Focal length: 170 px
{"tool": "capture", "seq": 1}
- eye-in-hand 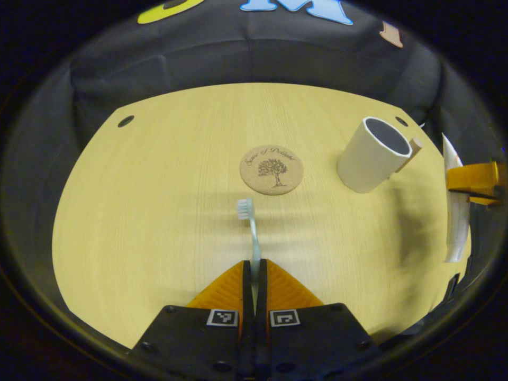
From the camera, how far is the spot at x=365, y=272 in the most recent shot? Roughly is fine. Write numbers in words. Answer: one hundred fifty-nine millimetres
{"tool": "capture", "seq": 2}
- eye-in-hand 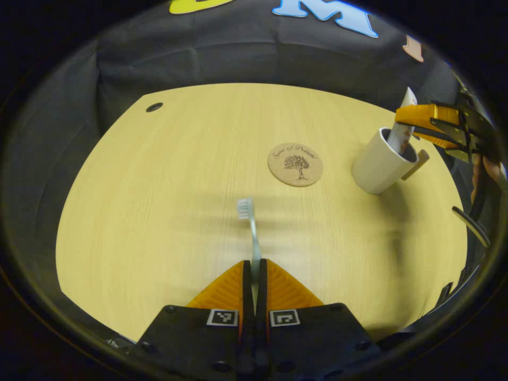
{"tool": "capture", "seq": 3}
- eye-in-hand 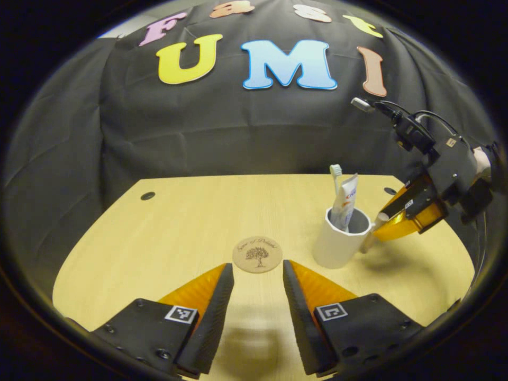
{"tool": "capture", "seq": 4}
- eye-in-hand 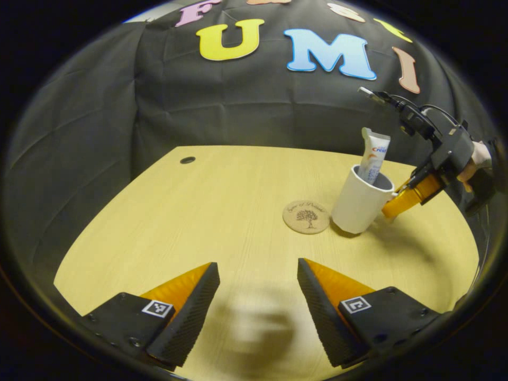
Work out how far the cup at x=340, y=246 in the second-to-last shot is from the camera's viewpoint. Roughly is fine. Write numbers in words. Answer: two hundred thirty-eight millimetres
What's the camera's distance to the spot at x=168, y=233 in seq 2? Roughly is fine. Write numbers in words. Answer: two hundred twelve millimetres
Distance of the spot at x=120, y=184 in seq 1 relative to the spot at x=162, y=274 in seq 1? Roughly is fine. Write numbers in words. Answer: one hundred seventy-six millimetres
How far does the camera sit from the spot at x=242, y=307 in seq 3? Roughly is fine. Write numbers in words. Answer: two hundred eighteen millimetres
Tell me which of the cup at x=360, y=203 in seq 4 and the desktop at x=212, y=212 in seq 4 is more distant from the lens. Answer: the desktop
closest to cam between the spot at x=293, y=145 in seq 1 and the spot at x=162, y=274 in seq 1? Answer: the spot at x=162, y=274 in seq 1
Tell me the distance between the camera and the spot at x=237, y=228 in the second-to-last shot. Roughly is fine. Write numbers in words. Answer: four hundred four millimetres
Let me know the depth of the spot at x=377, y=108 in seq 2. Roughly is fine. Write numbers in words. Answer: four hundred twenty-two millimetres
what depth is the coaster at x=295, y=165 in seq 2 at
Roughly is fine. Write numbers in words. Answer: two hundred seventy-three millimetres
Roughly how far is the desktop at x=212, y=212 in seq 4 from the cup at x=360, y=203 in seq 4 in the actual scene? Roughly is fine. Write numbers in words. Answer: three hundred one millimetres
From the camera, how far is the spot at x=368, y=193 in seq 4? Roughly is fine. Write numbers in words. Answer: two hundred twenty-three millimetres
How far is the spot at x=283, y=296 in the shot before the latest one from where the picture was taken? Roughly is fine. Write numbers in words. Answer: two hundred thirty-four millimetres
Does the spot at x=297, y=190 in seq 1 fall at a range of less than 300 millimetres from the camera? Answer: yes
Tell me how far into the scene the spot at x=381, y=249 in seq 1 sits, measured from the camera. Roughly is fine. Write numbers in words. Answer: one hundred seventy-one millimetres
